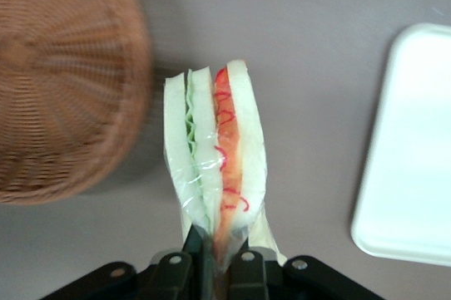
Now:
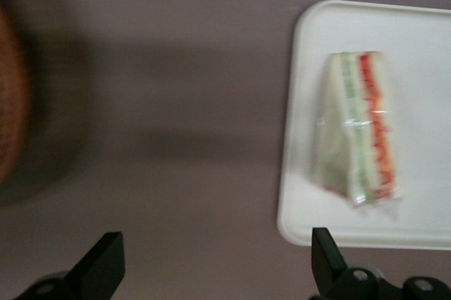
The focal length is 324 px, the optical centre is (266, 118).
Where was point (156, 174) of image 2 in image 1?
hidden
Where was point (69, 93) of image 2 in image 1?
hidden
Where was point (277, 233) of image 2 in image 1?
[344, 241]
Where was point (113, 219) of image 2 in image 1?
hidden
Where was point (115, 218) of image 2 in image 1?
hidden
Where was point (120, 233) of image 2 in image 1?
on the gripper
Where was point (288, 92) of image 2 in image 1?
[371, 105]
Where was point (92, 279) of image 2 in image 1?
on the gripper
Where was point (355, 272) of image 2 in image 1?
on the gripper
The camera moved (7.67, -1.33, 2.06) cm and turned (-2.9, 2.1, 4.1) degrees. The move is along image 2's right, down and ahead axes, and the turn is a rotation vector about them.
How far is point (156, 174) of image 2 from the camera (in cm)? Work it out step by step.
Same point in image 1: hidden, so can't triangulate
Depth by eye ≈ 35.2 cm
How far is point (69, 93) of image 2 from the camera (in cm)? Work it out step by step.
Same point in image 1: hidden, so can't triangulate
Depth by eye ≈ 32.4 cm
